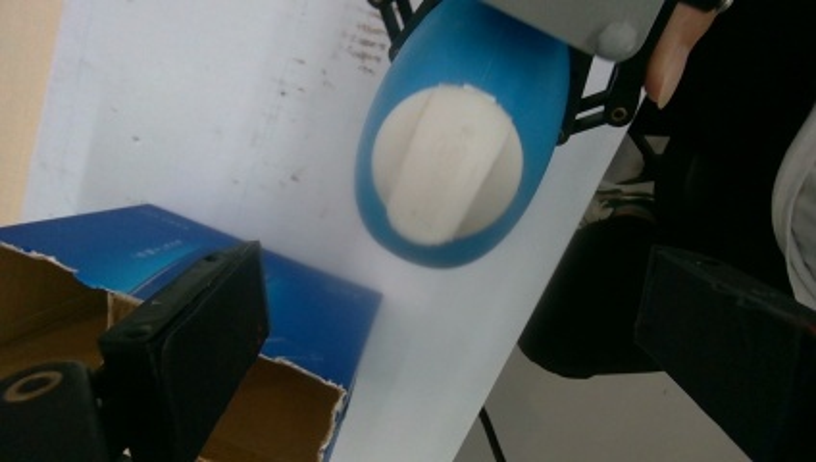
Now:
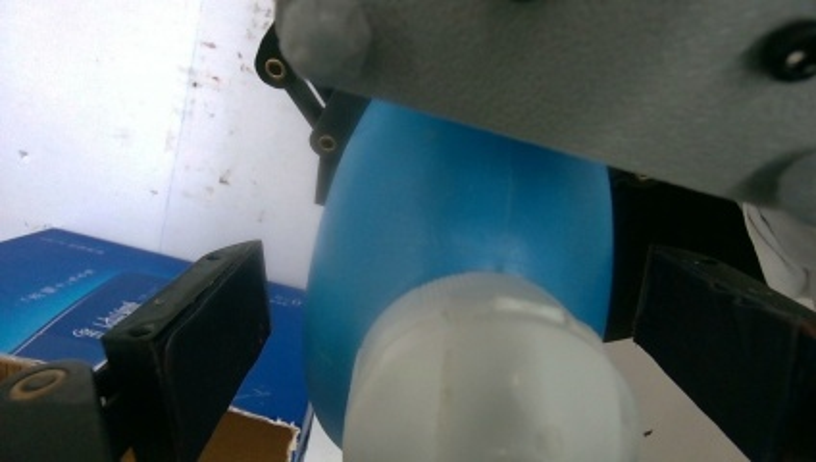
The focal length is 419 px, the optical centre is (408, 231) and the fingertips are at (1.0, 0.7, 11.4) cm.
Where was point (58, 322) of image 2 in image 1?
[159, 277]
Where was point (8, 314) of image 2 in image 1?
[123, 265]
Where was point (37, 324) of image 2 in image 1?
[144, 276]
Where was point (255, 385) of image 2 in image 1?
[309, 352]
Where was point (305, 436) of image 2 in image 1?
[348, 396]
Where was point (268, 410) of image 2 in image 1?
[321, 371]
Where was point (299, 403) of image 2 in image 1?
[346, 370]
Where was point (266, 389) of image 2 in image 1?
[319, 355]
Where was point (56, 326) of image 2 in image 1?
[157, 279]
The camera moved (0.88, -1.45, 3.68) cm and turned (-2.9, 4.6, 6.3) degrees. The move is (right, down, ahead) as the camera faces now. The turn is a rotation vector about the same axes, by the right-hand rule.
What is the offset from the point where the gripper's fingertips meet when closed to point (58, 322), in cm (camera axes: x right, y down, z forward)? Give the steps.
Same point in image 1: (159, 277)
Lens distortion: small
Without the rotation = (159, 277) rotated by (2.9, -4.6, -6.3) degrees = (119, 288)
Disparity in x = 119 - 58 = 61 px
Pixels from centre = 119 - 408 = -289 px
Depth = (focal length * move right - pixels from centre * move ahead) / disparity = (419 * 0.88 - (-289) * 3.68) / 61 = (368.72 - (-1063.52)) / 61 = 1432.24 / 61 = 23.5 cm
Right of the camera ~ -19.9 cm
Down from the camera ~ 5.1 cm
Offset = (right, down, depth) - fingertips = (-19.9, 5.1, 23.5) - (1.0, 0.7, 11.4) = (-20.9, 4.4, 12.1) cm
Between the fingers? no
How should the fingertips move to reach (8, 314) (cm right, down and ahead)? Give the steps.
Same point in image 1: (123, 265)
Lens distortion: small
Without the rotation = (123, 265) rotated by (2.9, -4.6, -6.3) degrees = (77, 280)
Disparity in x = 77 - 8 = 69 px
Pixels from centre = 77 - 408 = -331 px
Depth = (focal length * move right - pixels from centre * move ahead) / disparity = (419 * 0.88 - (-331) * 3.68) / 69 = (368.72 - (-1218.08)) / 69 = 1586.8 / 69 = 23.0 cm
Right of the camera = (x - centre x) * depth / focal length = (8 - 408) * 23.0 / 419 = -22.0 cm
Down from the camera = (y - centre y) * depth / focal length = (314 - 231) * 23.0 / 419 = 4.6 cm
Offset = (right, down, depth) - fingertips = (-22.0, 4.6, 23.0) - (1.0, 0.7, 11.4) = (-23.0, 3.9, 11.6) cm
Between the fingers? no
